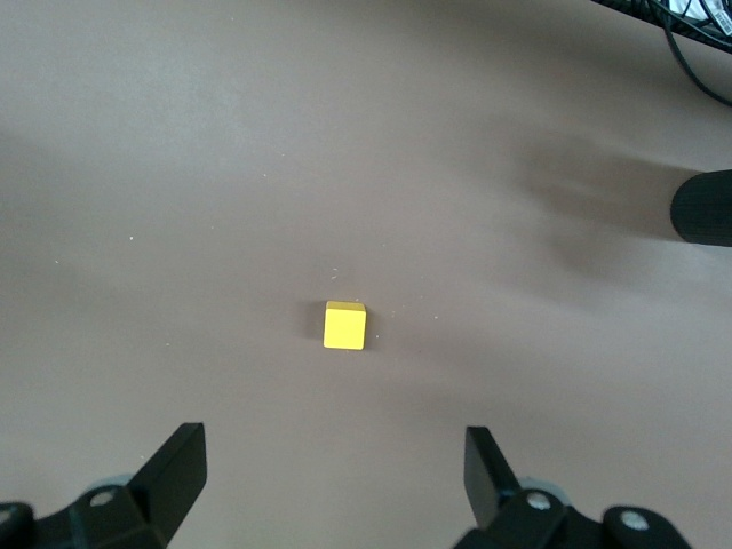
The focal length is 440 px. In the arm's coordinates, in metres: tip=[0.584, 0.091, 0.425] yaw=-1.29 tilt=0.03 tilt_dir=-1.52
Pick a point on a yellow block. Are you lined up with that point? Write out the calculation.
Yellow block: at (344, 315)
Going straight down, the gripper lands at: (348, 281)
Error right in the image ~ -0.005 m
Error up in the image ~ -0.034 m
Image right, in the arm's axes = (cos(yaw), sin(yaw)) = (cos(-1.29), sin(-1.29)) = (0.277, -0.961)
Image up, in the arm's axes = (-sin(yaw), cos(yaw)) = (0.961, 0.277)
Move = error right * image right + error up * image up = -0.005 * (0.277, -0.961) + (-0.034) * (0.961, 0.277) = (-0.034, -0.005) m
New position = tip + move = (0.584, 0.091) + (-0.034, -0.005) = (0.550, 0.086) m
Length of the move = sqrt((-0.034)**2 + (-0.005)**2) = 0.034 m
Lined up (within 0.02 m)? 0.034 >= 0.02, so no
